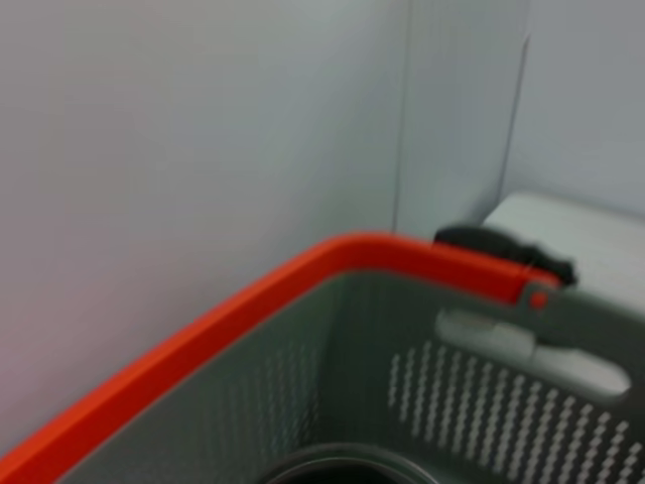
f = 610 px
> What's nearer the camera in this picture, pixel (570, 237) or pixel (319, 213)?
Pixel (319, 213)
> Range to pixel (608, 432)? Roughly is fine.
~358 millimeters
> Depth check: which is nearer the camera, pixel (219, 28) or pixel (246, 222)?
Pixel (219, 28)
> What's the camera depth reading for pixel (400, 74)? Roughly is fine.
~490 millimeters
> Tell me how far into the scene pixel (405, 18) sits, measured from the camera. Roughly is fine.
~468 millimeters
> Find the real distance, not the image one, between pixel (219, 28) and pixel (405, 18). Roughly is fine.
~206 millimeters
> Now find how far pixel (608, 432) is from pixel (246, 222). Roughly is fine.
~245 millimeters
